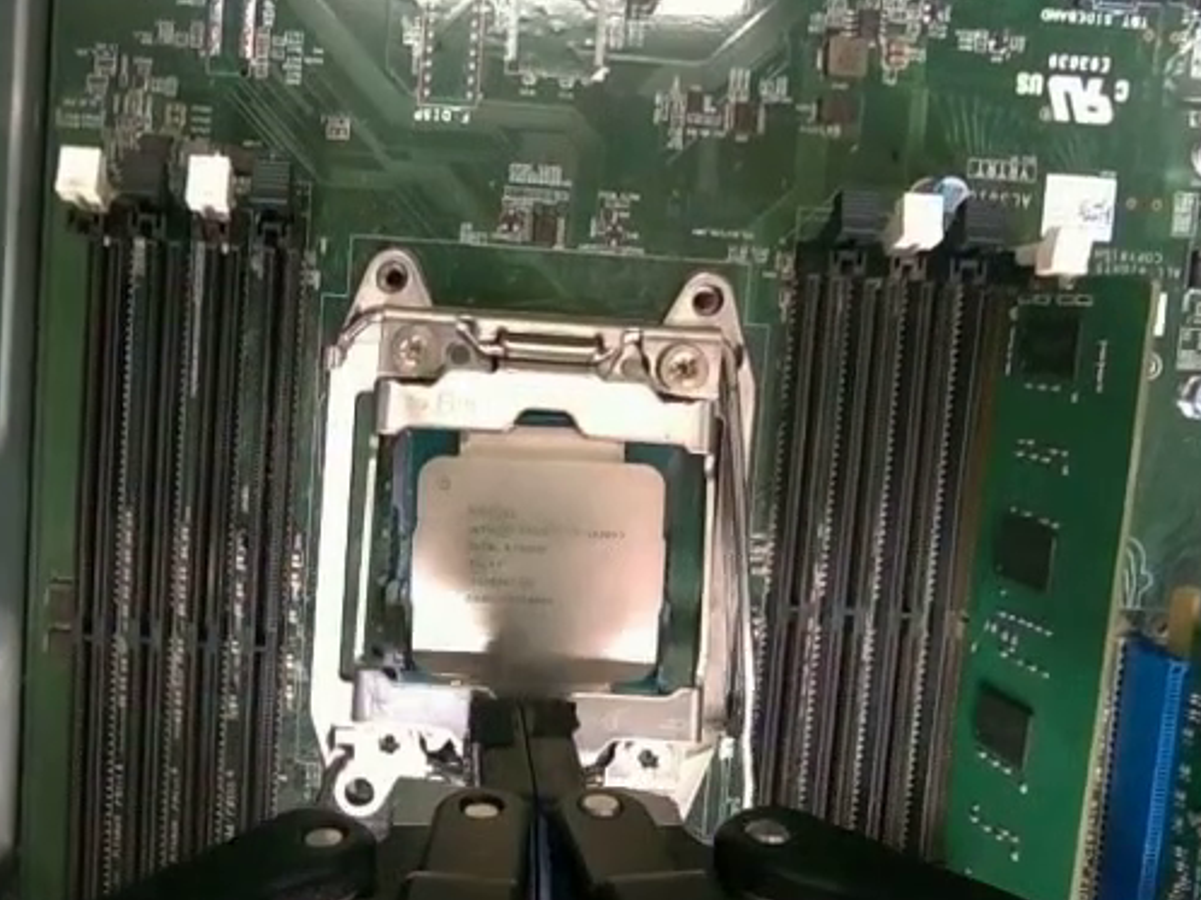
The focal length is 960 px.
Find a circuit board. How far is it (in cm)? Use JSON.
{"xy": [473, 97], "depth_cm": 16.9}
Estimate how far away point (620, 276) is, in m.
0.171
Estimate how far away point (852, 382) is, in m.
0.169
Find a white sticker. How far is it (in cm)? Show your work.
Pixel: (1079, 199)
Opposite edges: (1045, 203), (1115, 211)
Apparent span = √((1115 − 1045)² + (211 − 203)²) = 70 px
Physical span ≈ 1.3 cm
Depth = focal length × physical span / apparent span = 960 × 1.3 / 70 = 17.8 cm
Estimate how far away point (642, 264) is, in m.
0.171
